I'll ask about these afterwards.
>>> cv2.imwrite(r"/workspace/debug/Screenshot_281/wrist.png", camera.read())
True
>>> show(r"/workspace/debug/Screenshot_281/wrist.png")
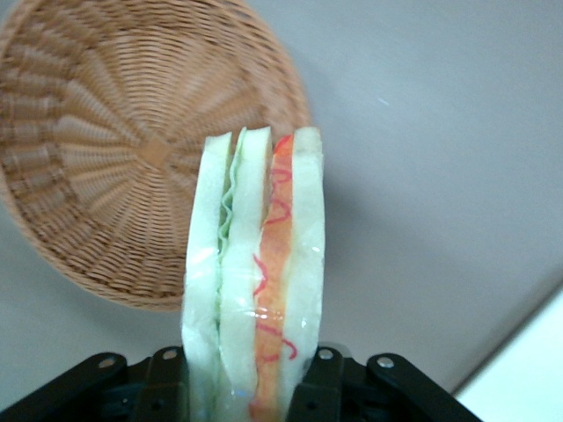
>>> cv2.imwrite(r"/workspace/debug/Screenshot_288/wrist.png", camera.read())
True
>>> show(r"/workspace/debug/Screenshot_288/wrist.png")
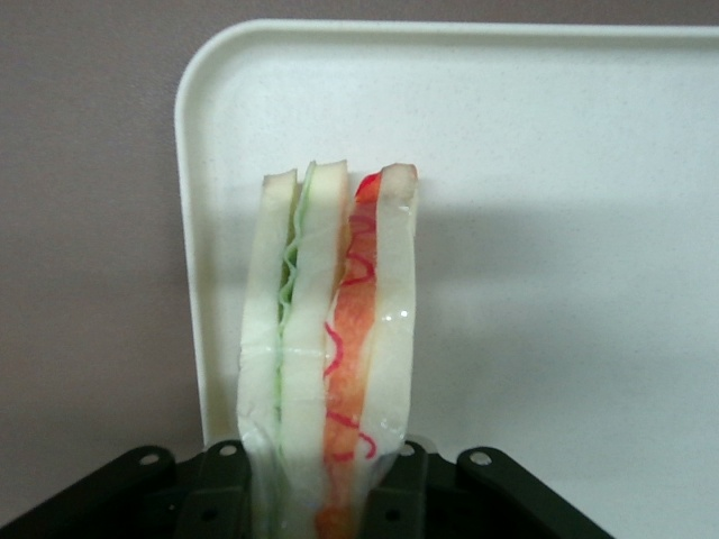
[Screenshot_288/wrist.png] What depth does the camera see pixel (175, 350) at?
That's 7.4 inches.
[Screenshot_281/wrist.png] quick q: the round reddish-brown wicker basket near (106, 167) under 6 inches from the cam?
No
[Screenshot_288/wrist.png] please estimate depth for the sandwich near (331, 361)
Close to 4.4 inches.
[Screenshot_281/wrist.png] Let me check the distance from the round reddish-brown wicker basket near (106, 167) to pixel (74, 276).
Around 4.4 inches.
